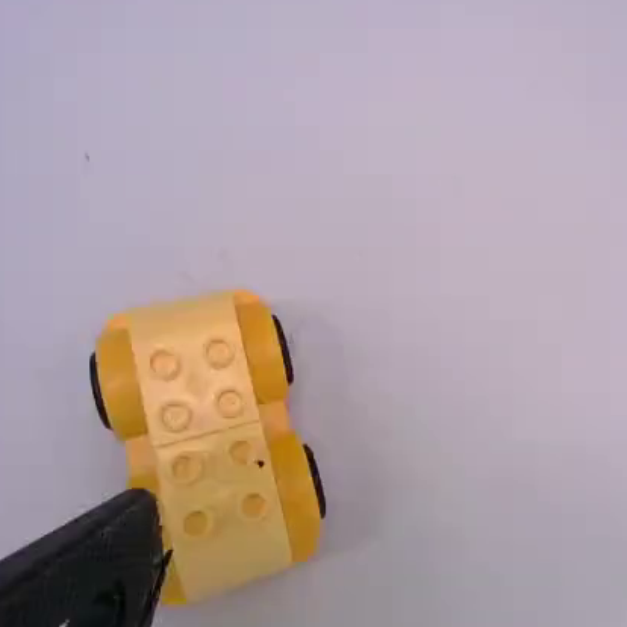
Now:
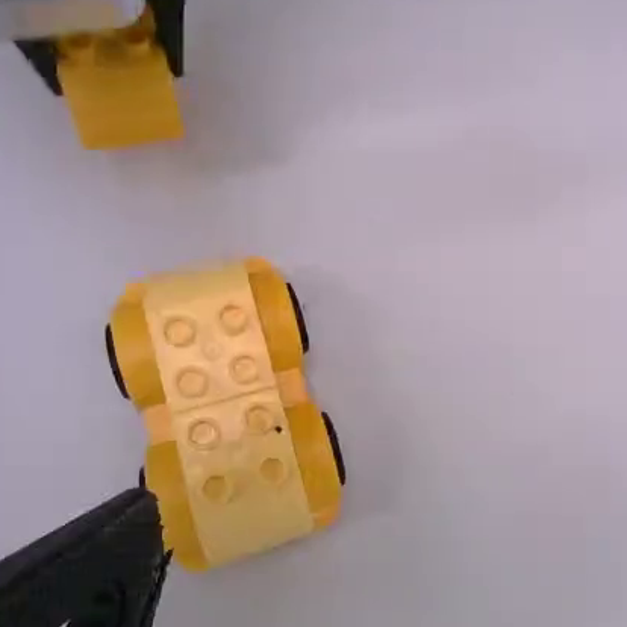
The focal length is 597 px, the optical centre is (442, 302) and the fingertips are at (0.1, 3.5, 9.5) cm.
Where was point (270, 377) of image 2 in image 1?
[254, 411]
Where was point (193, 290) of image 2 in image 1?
[179, 322]
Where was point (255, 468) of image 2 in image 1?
[236, 504]
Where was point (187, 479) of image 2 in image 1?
[168, 514]
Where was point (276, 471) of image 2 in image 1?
[257, 507]
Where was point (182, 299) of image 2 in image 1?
[168, 331]
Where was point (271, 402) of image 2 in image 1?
[255, 436]
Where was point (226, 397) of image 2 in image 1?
[210, 431]
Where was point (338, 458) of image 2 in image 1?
[319, 491]
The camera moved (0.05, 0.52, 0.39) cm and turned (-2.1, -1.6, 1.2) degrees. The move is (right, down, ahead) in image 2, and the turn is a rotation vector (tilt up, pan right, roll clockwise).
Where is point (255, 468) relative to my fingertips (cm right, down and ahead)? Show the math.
Same point in image 1: (236, 504)
Lens distortion: small
Corrected for the turn = (236, 504) rotated by (2.1, 1.6, -1.2) degrees = (261, 482)
Disparity in y = 482 - 468 = 14 px
Pixels from centre = 482 - 302 = 180 px
Depth = (focal length × move down - pixels from centre × move ahead) / disparity = (597 × 0.52 - 180 × 0.39) / 14 = (310.44 - 70.2) / 14 = 240.24 / 14 = 17.2 cm
Right of the camera = (x - centre x) × depth / focal length = (255 - 442) × 17.2 / 597 = -5.4 cm
Down from the camera = (y - centre y) × depth / focal length = (468 - 302) × 17.2 / 597 = 4.8 cm
From the fingertips = (right, down, depth) - fingertips = (-5.4, 4.8, 17.2) - (0.1, 3.5, 9.5) = (-5.5, 1.3, 7.7) cm
Between the fingers? no
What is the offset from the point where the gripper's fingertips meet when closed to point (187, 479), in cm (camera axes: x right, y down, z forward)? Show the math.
Same point in image 1: (168, 514)
Lens distortion: small
Corrected for the turn = (168, 514) rotated by (2.1, 1.6, -1.2) degrees = (195, 493)
Disparity in y = 493 - 479 = 14 px
Pixels from centre = 493 - 302 = 191 px
Depth = (focal length × move down - pixels from centre × move ahead) / disparity = (597 × 0.52 - 191 × 0.39) / 14 = (310.44 - 74.49) / 14 = 235.95 / 14 = 16.9 cm
Right of the camera = (x - centre x) × depth / focal length = (187 - 442) × 16.9 / 597 = -7.2 cm
Down from the camera = (y - centre y) × depth / focal length = (479 - 302) × 16.9 / 597 = 5.0 cm
From the fingertips = (right, down, depth) - fingertips = (-7.2, 5.0, 16.9) - (0.1, 3.5, 9.5) = (-7.3, 1.5, 7.4) cm
Between the fingers? no
